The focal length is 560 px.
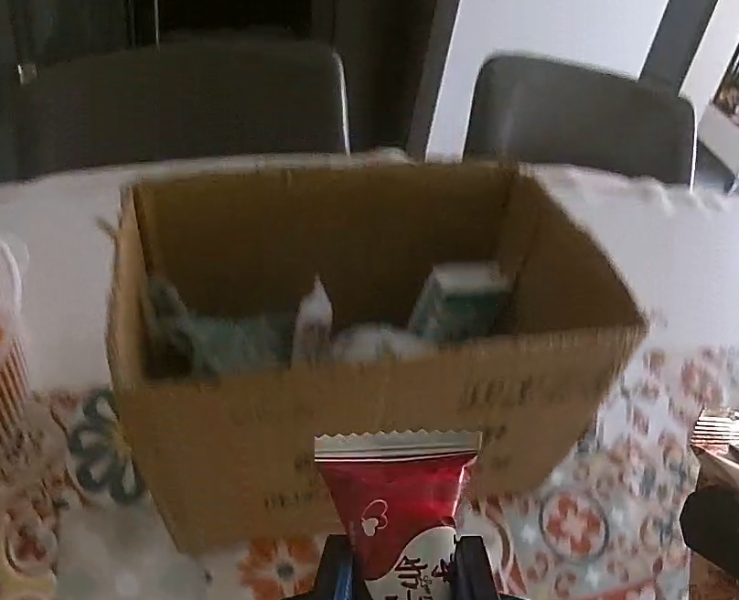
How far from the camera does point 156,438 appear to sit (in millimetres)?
195

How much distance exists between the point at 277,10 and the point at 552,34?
1.962 metres

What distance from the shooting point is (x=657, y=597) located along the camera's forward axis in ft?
0.936

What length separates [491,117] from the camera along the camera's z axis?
65.9cm

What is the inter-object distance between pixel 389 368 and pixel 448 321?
157mm

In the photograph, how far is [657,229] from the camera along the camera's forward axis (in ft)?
1.973

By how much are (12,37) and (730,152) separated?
2822 mm

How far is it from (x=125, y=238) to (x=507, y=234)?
0.228m

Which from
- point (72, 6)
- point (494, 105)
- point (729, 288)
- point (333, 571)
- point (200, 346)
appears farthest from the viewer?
point (72, 6)

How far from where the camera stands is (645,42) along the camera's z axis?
135.8 cm

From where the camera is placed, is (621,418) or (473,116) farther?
(473,116)

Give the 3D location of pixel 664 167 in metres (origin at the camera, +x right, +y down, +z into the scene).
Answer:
(0.420, -0.211, 0.728)

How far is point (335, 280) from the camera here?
13.96 inches

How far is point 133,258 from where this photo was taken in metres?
0.261

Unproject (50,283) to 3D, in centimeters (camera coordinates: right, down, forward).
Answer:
(-27.1, -2.5, 42.7)

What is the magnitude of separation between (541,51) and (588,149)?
2.745 ft

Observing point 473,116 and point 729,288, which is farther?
point 473,116

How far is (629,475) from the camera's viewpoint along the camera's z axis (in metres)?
0.352

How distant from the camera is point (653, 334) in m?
0.463

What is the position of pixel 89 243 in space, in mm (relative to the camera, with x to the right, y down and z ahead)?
(-253, -60, 466)

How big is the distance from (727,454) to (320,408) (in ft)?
0.473

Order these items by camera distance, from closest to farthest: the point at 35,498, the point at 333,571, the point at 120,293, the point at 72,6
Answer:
the point at 333,571 < the point at 120,293 < the point at 35,498 < the point at 72,6

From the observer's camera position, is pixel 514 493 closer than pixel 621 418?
Yes
